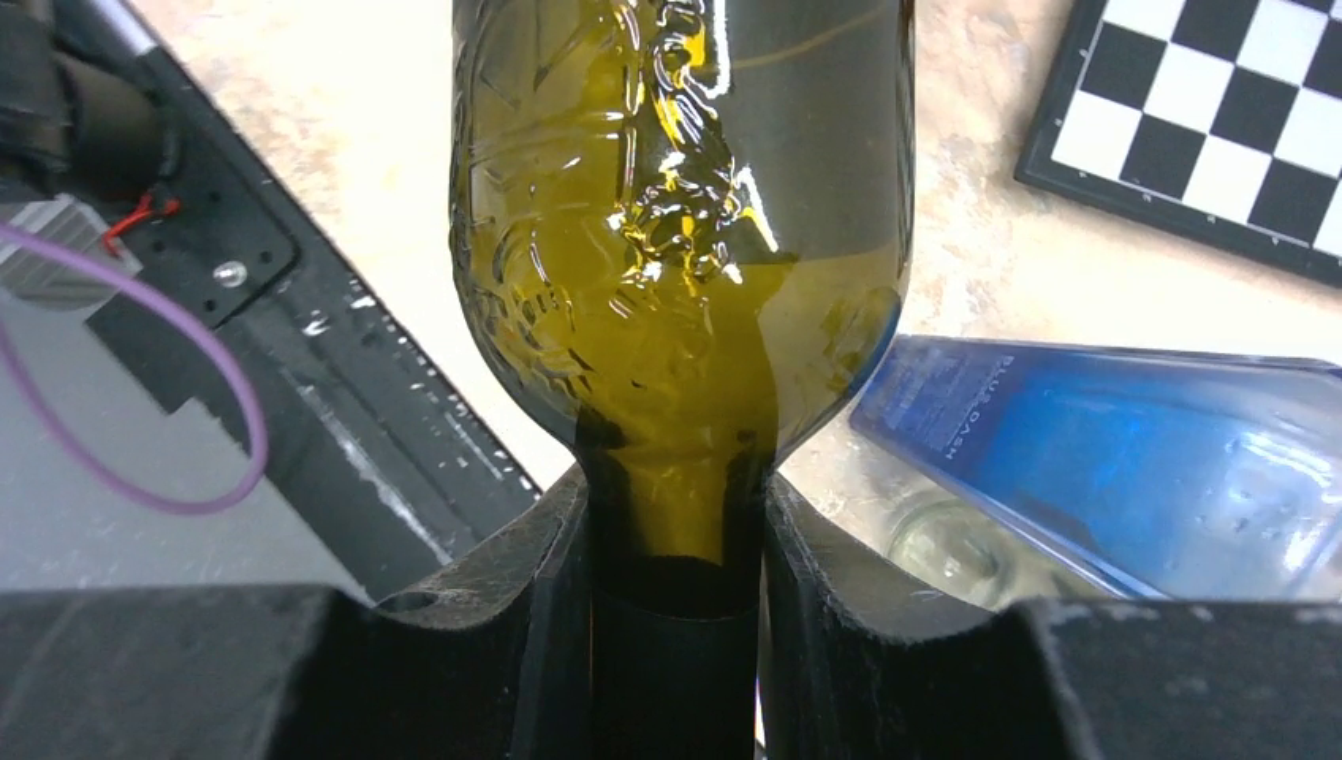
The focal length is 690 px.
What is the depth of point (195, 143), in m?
0.36
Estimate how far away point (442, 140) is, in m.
0.36
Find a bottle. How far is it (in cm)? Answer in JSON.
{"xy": [682, 154], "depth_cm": 9.0}
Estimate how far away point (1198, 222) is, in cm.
34.9
